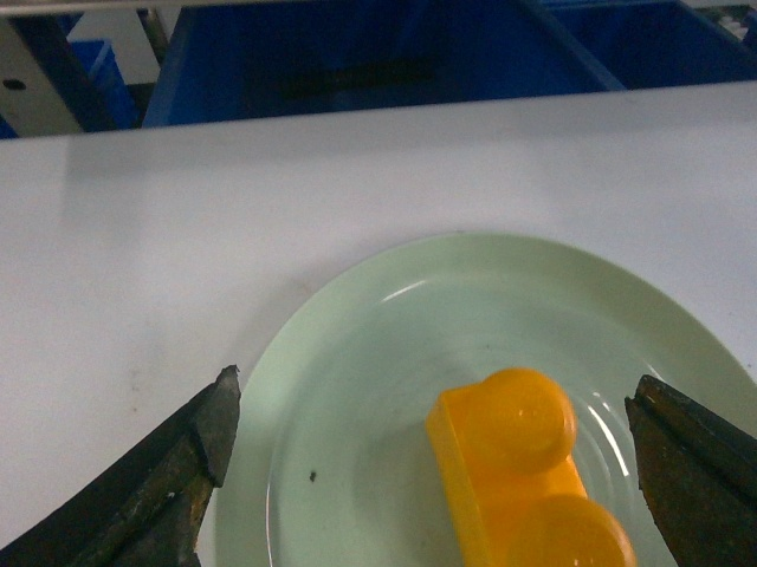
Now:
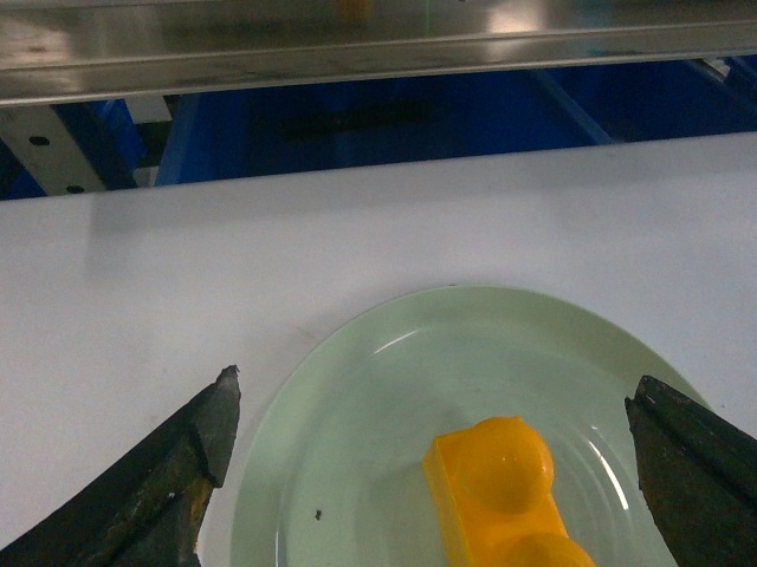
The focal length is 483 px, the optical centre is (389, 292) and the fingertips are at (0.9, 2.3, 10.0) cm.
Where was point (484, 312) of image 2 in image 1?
[492, 263]
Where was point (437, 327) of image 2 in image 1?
[441, 279]
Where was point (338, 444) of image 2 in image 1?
[335, 402]
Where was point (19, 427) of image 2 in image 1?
out of view
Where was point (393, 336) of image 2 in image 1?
[394, 287]
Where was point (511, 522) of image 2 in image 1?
[526, 483]
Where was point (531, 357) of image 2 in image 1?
[543, 311]
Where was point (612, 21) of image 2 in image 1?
out of view
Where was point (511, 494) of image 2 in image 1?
[527, 453]
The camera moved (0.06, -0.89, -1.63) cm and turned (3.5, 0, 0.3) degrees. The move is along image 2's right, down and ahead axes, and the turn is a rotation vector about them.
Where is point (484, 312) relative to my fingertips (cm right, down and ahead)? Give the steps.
In image 1: (492, 263)
Lens distortion: small
Without the rotation = (492, 263) rotated by (-3.5, 0, -0.3) degrees = (492, 292)
Shift in y = 292 - 312 = -20 px
Pixels from centre = 292 - 292 = 0 px
Depth = (focal length · move down - pixels from centre · move ahead) / shift = (483 · (-0.89) - 0 · (-1.63)) / (-20) = (-429.87 - 0) / (-20) = -429.87 / (-20) = 21.5 cm
Right of the camera = (x - centre x) · depth / focal length = (484 - 389) · 21.5 / 483 = 4.2 cm
Down from the camera = (y - centre y) · depth / focal length = (312 - 292) · 21.5 / 483 = 0.9 cm
From the fingertips = (right, down, depth) - fingertips = (4.2, 0.9, 21.5) - (0.9, 2.3, 10.0) = (3.3, -1.4, 11.5) cm
Is that point where the fingertips would close? no
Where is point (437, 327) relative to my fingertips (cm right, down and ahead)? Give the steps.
In image 1: (441, 279)
Lens distortion: small
Without the rotation = (441, 279) rotated by (-3.5, 0, -0.3) degrees = (441, 308)
Shift in y = 308 - 327 = -19 px
Pixels from centre = 308 - 292 = 16 px
Depth = (focal length · move down - pixels from centre · move ahead) / shift = (483 · (-0.89) - 16 · (-1.63)) / (-19) = (-429.87 - (-26.08)) / (-19) = -403.79 / (-19) = 21.3 cm
Right of the camera = (x - centre x) · depth / focal length = (437 - 389) · 21.3 / 483 = 2.1 cm
Down from the camera = (y - centre y) · depth / focal length = (327 - 292) · 21.3 / 483 = 1.5 cm
From the fingertips = (right, down, depth) - fingertips = (2.1, 1.5, 21.3) - (0.9, 2.3, 10.0) = (1.2, -0.8, 11.3) cm
Is that point where the fingertips would close? no
